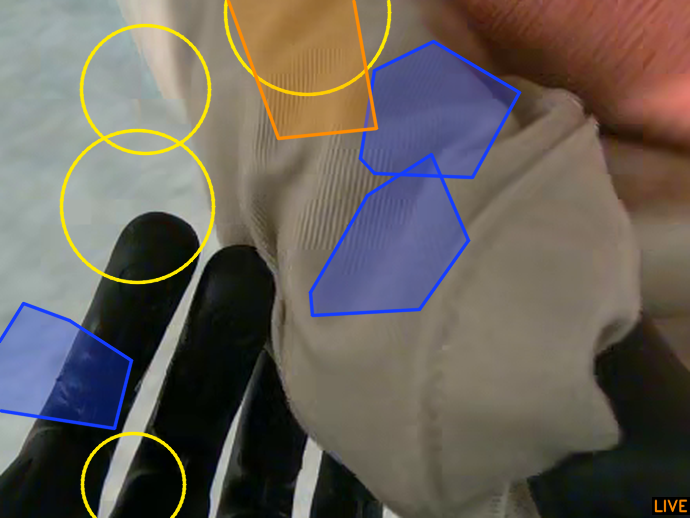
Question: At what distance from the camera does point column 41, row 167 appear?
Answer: ~543mm

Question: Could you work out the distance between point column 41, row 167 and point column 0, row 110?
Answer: ~61mm

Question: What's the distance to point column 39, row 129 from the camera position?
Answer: ~544mm

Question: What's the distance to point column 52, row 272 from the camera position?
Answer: ~539mm

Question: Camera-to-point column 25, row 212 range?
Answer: ~537mm

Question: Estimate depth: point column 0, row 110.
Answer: ~538mm

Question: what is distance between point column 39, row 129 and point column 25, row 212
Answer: ~76mm

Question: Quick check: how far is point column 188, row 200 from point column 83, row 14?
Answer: ~198mm

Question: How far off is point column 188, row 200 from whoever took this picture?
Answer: ~569mm

